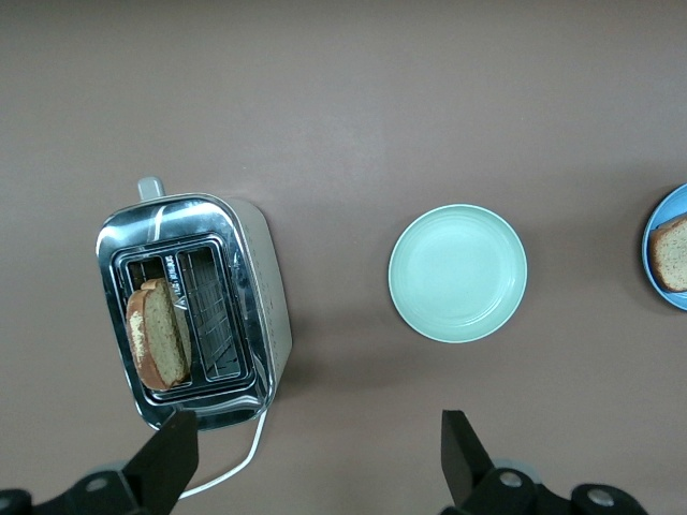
Which direction in the picture, right or left, would the toaster travel if it were pushed directly toward the gripper?
Answer:
Right.
Would swinging the camera left bring the toaster closer to the middle of the image?
Answer:
Yes.
